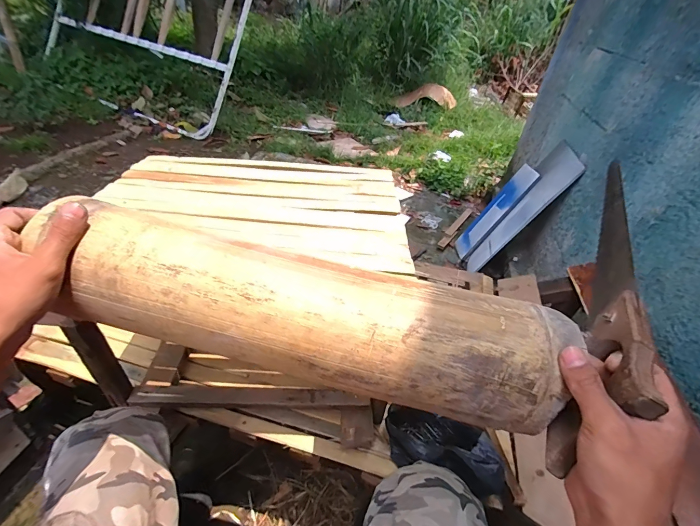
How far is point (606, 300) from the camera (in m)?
0.33
